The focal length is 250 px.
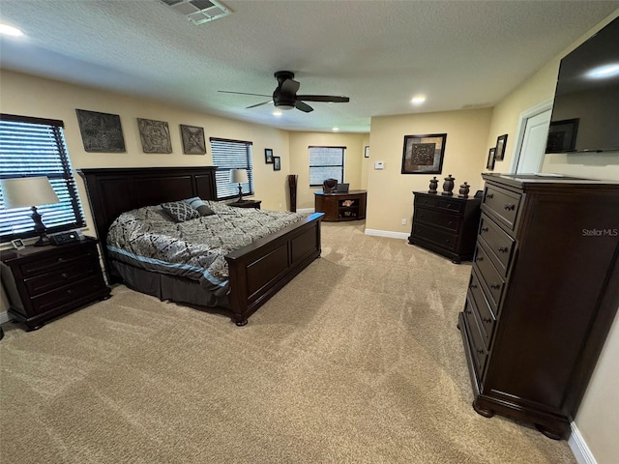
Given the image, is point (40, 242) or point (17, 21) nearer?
point (17, 21)

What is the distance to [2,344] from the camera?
214cm

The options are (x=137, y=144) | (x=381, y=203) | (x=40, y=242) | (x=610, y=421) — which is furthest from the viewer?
(x=381, y=203)

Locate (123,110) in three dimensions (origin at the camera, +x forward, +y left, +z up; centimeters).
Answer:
(324, 245, 159)

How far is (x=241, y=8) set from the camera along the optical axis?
1477 millimetres

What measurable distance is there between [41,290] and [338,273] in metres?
3.16

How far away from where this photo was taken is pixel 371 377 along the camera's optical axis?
1.76 m

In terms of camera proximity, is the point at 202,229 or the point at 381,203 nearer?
the point at 202,229

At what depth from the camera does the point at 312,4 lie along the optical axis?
1444mm

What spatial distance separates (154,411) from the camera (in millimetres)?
1531

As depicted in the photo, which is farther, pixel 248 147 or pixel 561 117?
pixel 248 147

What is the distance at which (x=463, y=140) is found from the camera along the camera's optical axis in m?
4.26

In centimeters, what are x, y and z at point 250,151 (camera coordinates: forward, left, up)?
(565, 136, 185)

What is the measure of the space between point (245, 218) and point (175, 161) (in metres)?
1.63

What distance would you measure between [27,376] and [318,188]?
21.5ft

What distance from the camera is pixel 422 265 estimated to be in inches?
145

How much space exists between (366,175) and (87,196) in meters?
6.47

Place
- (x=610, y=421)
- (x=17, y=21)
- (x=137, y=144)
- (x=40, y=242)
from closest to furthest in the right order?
1. (x=610, y=421)
2. (x=17, y=21)
3. (x=40, y=242)
4. (x=137, y=144)

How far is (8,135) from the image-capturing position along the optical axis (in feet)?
7.79

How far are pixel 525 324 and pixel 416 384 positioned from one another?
80 cm

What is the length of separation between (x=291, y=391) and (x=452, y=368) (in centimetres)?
120

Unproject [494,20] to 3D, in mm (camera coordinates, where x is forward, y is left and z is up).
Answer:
(1606, -1206, 1376)

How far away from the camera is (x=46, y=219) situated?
106 inches
